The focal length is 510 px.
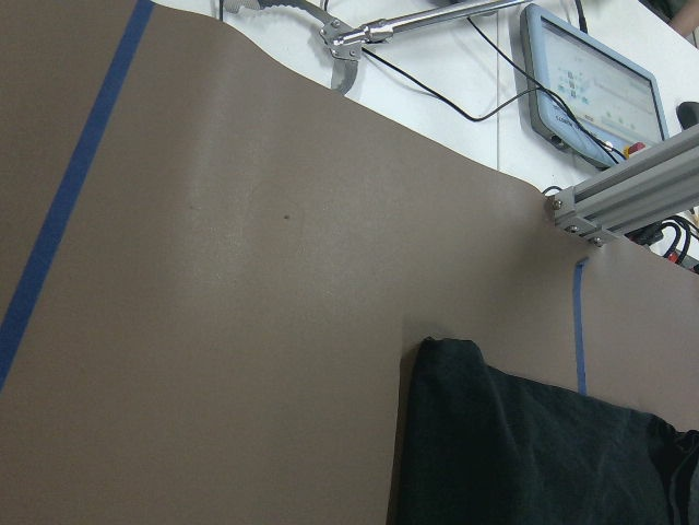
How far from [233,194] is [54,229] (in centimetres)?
10.0

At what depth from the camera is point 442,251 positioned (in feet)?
1.28

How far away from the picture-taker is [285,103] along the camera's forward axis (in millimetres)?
357

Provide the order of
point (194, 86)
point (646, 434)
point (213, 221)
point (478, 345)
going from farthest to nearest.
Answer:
point (646, 434), point (478, 345), point (194, 86), point (213, 221)

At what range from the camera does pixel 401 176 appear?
39.1 cm

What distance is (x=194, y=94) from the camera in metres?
0.32

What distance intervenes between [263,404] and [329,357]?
0.05 meters

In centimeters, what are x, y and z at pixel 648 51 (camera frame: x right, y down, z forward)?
(56.4, -40.4, 95.7)

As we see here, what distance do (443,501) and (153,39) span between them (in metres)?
0.34

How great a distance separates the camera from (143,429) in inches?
9.91

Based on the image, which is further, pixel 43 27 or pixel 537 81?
pixel 537 81

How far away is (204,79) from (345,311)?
176 millimetres

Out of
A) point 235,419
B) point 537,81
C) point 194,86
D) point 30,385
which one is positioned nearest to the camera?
point 30,385

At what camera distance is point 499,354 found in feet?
1.27

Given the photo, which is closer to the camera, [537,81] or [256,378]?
[256,378]

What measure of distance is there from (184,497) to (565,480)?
10.25 inches

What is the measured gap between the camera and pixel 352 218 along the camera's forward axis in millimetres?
356

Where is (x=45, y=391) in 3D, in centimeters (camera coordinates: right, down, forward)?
(-14.2, 5.8, 23.6)

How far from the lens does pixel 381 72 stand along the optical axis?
1.884 ft

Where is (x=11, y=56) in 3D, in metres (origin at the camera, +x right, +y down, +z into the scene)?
(-0.184, -0.114, 0.274)

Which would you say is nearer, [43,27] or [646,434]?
[43,27]

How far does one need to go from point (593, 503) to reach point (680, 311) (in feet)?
0.89

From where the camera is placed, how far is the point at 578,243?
18.76 inches
